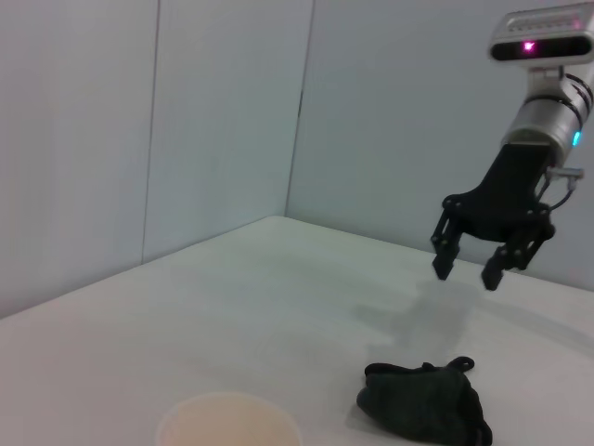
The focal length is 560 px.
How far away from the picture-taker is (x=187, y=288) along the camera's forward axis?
64.7 cm

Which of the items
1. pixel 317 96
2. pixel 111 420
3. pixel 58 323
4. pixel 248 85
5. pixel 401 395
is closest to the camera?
pixel 111 420

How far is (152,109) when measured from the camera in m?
0.66

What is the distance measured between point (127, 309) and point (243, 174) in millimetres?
359

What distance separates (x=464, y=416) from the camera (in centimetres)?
44.9

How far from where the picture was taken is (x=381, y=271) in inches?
31.42

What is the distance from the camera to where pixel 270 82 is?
891 millimetres

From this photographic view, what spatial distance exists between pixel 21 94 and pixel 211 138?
306mm

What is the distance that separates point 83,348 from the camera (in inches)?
19.33

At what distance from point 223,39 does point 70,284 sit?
37.3 centimetres

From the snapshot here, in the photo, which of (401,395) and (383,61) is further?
(383,61)

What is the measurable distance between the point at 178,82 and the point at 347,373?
40.1 cm

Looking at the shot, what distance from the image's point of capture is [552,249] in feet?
2.86

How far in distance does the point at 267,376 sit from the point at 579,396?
0.967 feet

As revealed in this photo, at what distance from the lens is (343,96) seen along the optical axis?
972mm

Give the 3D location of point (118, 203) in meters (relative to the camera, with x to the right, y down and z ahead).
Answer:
(-0.195, -0.025, 0.641)

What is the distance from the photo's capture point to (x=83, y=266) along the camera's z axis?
0.61 m

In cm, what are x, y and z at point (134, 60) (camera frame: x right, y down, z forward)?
(-16.9, -17.8, 61.3)

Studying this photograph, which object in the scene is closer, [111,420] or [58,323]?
[111,420]

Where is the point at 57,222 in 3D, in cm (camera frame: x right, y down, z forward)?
(-23.3, -0.3, 56.8)

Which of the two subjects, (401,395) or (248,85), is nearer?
(401,395)

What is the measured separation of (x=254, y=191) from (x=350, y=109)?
0.22 meters

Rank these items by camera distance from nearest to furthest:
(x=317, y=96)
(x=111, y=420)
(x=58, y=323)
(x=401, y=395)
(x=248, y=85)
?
(x=111, y=420)
(x=401, y=395)
(x=58, y=323)
(x=248, y=85)
(x=317, y=96)
